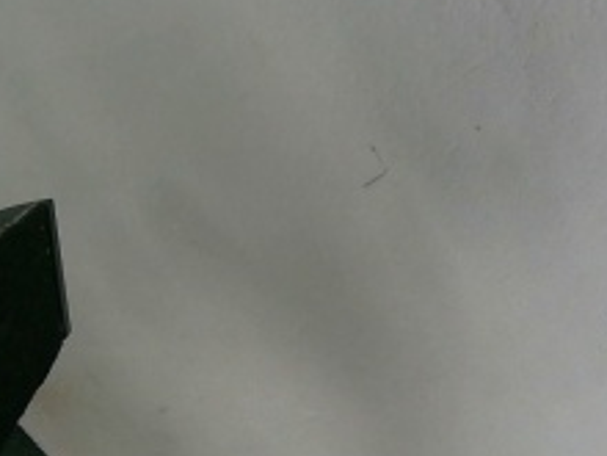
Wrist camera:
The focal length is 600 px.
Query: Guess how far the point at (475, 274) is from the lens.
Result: 20.9 centimetres
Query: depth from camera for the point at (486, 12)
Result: 17.7 centimetres
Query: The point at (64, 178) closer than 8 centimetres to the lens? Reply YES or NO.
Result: NO
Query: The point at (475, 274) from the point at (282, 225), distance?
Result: 6.9 centimetres
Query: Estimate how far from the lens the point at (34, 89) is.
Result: 17.3 centimetres
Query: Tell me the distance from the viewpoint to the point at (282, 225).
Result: 19.6 centimetres
